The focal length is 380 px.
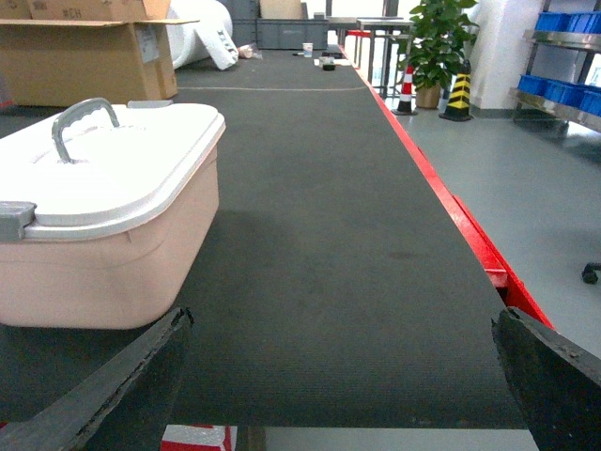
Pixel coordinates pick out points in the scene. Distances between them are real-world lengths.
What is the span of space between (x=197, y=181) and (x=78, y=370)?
0.226 m

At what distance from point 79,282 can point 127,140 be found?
0.172 m

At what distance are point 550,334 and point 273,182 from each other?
650mm

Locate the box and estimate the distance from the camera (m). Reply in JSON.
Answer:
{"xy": [103, 272], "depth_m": 0.317}

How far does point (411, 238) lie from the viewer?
53.9 centimetres

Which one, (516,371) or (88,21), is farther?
(88,21)

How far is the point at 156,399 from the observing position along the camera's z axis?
8.5cm

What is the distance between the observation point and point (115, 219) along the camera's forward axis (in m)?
0.286

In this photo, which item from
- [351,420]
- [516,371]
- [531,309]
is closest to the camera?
[516,371]

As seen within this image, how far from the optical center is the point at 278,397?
0.338m

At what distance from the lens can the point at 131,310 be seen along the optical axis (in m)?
0.353

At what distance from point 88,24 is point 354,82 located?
103.1 cm

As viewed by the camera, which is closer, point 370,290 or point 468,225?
point 370,290

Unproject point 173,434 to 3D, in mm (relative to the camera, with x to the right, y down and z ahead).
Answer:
(-307, 464, 864)

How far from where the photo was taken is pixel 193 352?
36.4 cm

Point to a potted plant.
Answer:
(438, 38)

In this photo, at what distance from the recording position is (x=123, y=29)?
3.526ft

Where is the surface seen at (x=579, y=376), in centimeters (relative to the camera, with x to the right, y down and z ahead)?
(5.2, 2.7, 7.1)

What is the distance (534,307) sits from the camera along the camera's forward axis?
422mm

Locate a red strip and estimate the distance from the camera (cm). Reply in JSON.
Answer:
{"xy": [454, 215], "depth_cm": 60.0}
